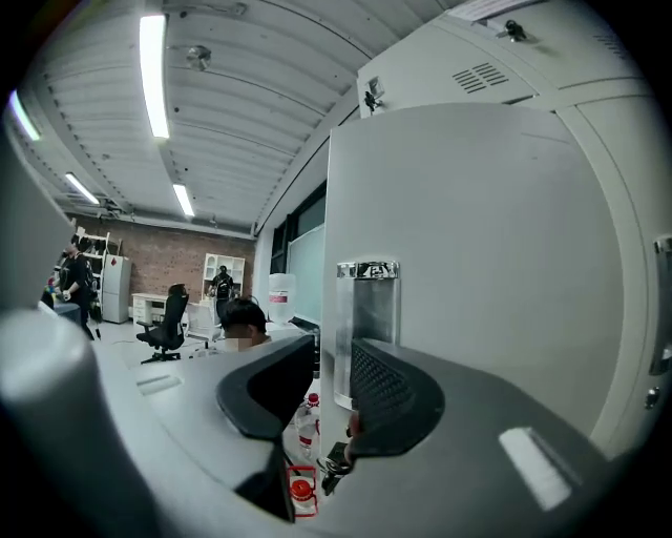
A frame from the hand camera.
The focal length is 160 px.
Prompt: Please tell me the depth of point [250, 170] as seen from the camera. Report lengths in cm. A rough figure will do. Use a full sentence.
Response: From the viewpoint of this photo, point [250, 170] is 207 centimetres away.

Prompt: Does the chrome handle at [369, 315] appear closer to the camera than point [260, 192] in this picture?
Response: Yes.

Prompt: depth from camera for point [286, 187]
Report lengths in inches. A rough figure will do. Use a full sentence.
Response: Relative to the camera, point [286, 187] sits at a depth of 90 inches.

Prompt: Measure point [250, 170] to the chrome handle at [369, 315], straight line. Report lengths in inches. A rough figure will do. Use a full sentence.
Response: The Euclidean distance from point [250, 170] to the chrome handle at [369, 315] measures 111 inches.

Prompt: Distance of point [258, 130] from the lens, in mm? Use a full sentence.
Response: The depth of point [258, 130] is 1410 millimetres.

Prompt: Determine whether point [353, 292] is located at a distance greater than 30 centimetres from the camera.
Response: No.

